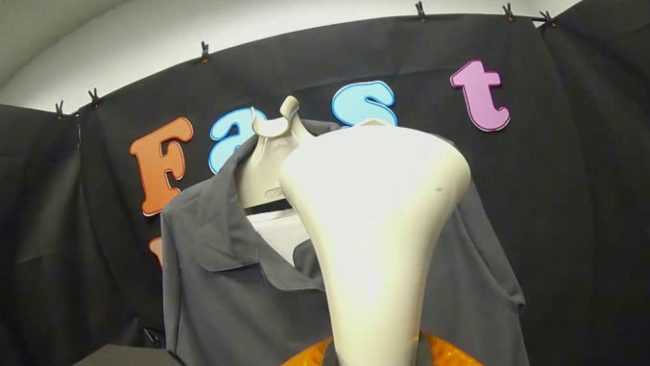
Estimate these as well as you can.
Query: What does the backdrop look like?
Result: It is a black cloth held up with clips and decorated with colourful letters.
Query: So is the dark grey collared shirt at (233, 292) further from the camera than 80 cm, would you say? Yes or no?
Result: no
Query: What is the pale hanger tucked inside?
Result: The grey collared shirt
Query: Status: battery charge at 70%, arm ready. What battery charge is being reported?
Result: 70%
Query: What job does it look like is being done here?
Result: Possibly steaming a hanging garment
